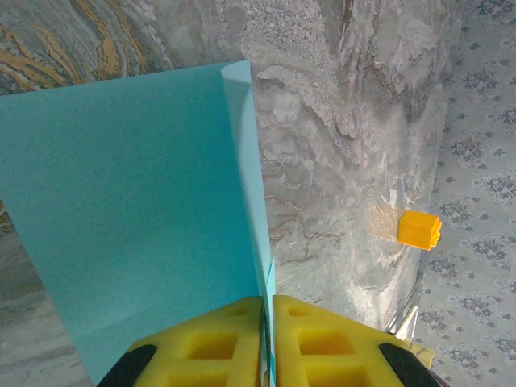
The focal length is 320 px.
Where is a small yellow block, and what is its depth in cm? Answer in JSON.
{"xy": [420, 227], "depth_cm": 37.7}
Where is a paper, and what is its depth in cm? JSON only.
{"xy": [137, 211], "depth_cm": 10.0}
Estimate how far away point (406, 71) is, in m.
0.31
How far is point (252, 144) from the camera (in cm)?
14.5
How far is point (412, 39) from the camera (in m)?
0.30
